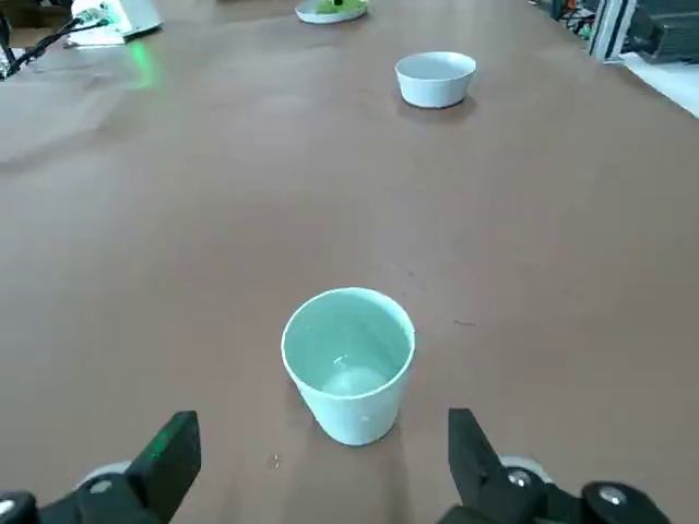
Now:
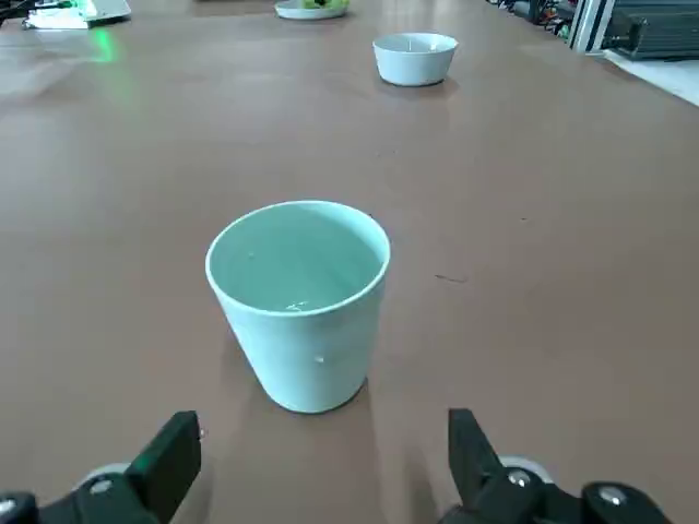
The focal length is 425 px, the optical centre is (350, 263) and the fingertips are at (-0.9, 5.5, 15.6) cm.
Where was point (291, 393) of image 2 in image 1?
[343, 434]
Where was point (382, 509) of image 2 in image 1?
[412, 519]
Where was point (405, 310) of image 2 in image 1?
[428, 354]
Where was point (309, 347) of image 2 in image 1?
[359, 412]
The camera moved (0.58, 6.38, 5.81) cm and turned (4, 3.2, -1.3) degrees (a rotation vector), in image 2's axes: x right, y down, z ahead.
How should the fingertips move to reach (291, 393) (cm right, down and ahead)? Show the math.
In image 1: (343, 434)
Lens distortion: small
Without the rotation = (343, 434) rotated by (-4, -3.2, 1.3) degrees = (314, 470)
Shift in y = 470 - 393 = 77 px
Pixels from centre = 470 - 263 = 207 px
Depth = (focal length * move down - pixels from centre * move ahead) / shift = (425 * 6.38 - 207 * 5.81) / 77 = (2711.5 - 1202.67) / 77 = 1508.83 / 77 = 19.6 cm
Right of the camera = (x - centre x) * depth / focal length = (291 - 350) * 19.6 / 425 = -2.7 cm
Down from the camera = (y - centre y) * depth / focal length = (393 - 263) * 19.6 / 425 = 6.0 cm
Offset = (right, down, depth) - fingertips = (-2.7, 6.0, 19.6) - (-0.9, 5.5, 15.6) = (-1.8, 0.5, 4.0) cm
Between the fingers? no
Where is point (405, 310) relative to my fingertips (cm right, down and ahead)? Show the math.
In image 1: (428, 354)
Lens distortion: small
Without the rotation = (428, 354) rotated by (-4, -3.2, 1.3) degrees = (402, 386)
Shift in y = 386 - 310 = 76 px
Pixels from centre = 386 - 263 = 123 px
Depth = (focal length * move down - pixels from centre * move ahead) / shift = (425 * 6.38 - 123 * 5.81) / 76 = (2711.5 - 714.63) / 76 = 1996.87 / 76 = 26.3 cm
Right of the camera = (x - centre x) * depth / focal length = (405 - 350) * 26.3 / 425 = 3.4 cm
Down from the camera = (y - centre y) * depth / focal length = (310 - 263) * 26.3 / 425 = 2.9 cm
Offset = (right, down, depth) - fingertips = (3.4, 2.9, 26.3) - (-0.9, 5.5, 15.6) = (4.3, -2.6, 10.7) cm
Between the fingers? no
